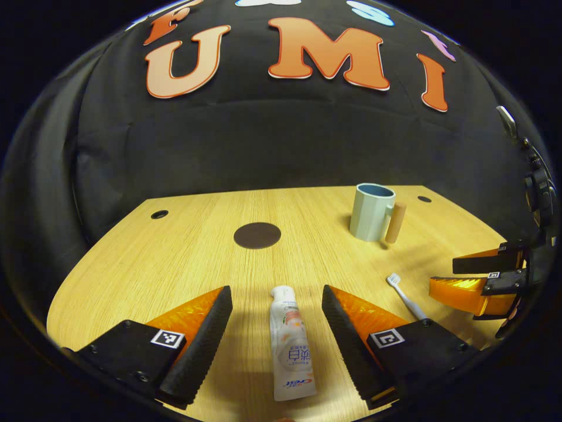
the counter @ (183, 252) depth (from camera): 283 millimeters
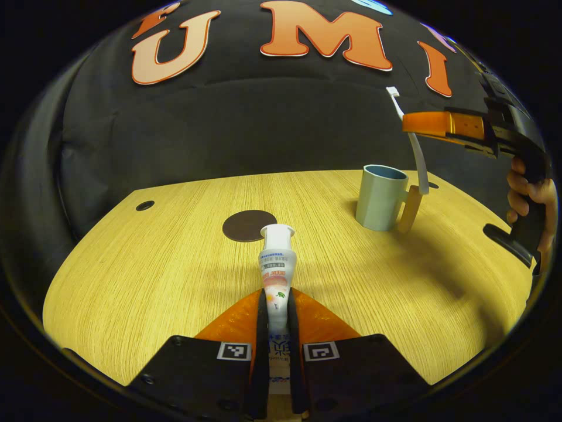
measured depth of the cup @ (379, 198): 270 millimeters
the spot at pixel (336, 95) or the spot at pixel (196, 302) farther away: the spot at pixel (336, 95)
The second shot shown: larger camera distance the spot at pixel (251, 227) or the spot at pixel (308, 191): the spot at pixel (308, 191)
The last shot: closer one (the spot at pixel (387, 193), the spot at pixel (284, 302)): the spot at pixel (284, 302)
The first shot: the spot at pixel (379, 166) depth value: 596 millimeters
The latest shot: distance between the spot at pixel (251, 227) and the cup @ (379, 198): 220 millimeters
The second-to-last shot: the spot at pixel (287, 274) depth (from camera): 243 millimeters
